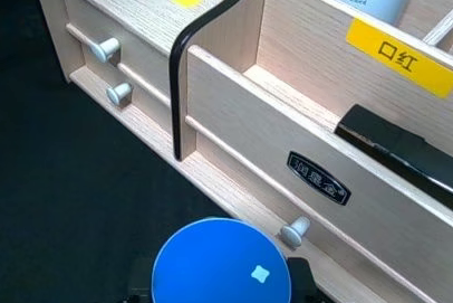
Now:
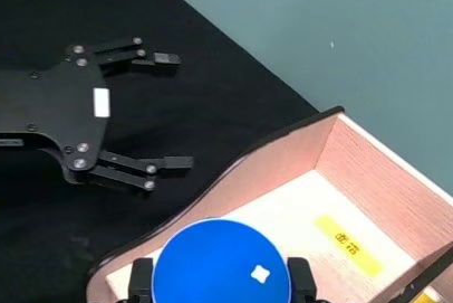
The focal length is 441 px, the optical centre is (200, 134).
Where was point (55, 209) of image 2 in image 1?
out of view
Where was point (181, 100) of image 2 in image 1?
out of view
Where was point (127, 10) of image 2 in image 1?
out of view
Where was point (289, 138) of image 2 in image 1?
out of view
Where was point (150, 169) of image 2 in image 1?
out of view
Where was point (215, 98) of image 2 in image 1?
out of view
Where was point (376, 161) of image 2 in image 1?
out of view
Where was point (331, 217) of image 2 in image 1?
out of view
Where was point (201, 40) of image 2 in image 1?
out of view
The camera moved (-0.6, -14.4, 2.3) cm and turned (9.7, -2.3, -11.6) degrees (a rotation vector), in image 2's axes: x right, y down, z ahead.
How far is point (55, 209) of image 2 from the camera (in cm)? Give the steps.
Same point in image 1: out of view, so can't triangulate
Depth by eye ~ 37.3 cm
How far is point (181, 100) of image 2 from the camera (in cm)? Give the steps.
Same point in image 1: out of view, so can't triangulate
Depth by eye ~ 51.2 cm
